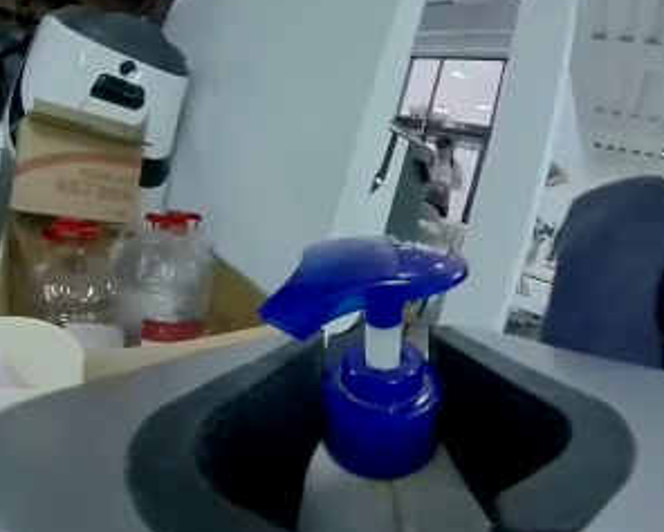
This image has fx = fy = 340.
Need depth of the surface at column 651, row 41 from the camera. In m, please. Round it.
1.62m.
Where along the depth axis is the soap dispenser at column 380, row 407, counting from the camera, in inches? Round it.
4in.
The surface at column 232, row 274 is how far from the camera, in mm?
939mm.
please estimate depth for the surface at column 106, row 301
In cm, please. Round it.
73cm.
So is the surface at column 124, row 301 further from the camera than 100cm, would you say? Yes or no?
No.
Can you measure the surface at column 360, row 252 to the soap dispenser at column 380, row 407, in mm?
46mm.
